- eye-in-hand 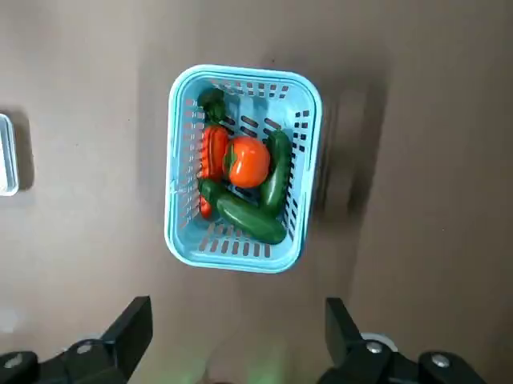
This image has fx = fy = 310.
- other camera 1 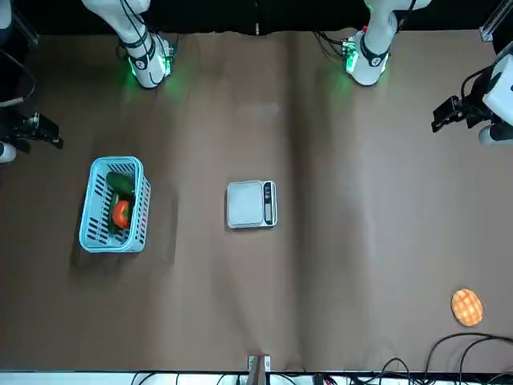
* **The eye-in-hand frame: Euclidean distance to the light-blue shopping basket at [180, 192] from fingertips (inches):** 12.5
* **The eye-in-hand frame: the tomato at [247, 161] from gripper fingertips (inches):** 13.4
